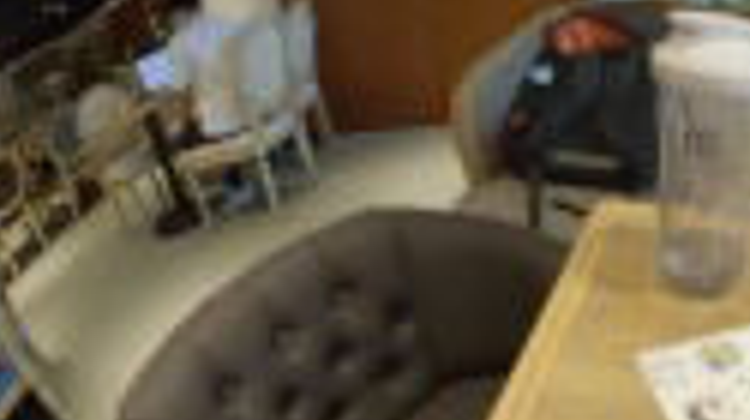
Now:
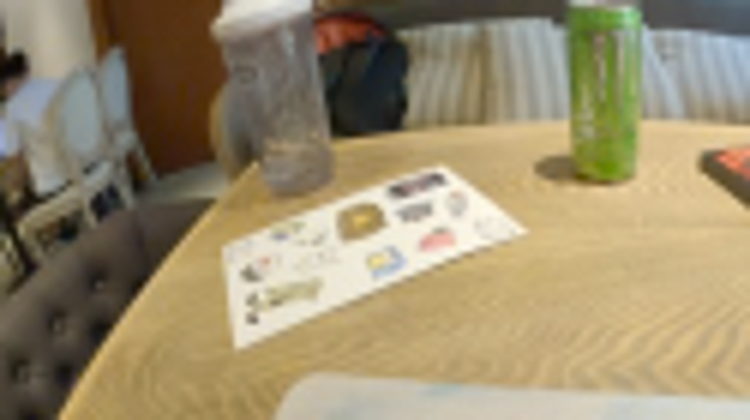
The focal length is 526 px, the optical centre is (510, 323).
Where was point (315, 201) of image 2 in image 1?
[733, 315]
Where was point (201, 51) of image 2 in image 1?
[397, 13]
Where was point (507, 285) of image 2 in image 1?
out of view
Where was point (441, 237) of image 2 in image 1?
out of view
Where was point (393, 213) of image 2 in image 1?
out of view
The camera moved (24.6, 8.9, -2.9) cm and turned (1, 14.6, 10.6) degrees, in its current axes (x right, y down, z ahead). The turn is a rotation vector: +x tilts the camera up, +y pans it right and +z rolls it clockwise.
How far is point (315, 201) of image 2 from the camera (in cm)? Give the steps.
Match in image 1: (733, 315)
Lens distortion: too large to triangulate
Estimated depth ~ 44.8 cm
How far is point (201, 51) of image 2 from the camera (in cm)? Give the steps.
Match in image 1: (397, 13)
Lens distortion: too large to triangulate
Estimated depth ~ 248.1 cm
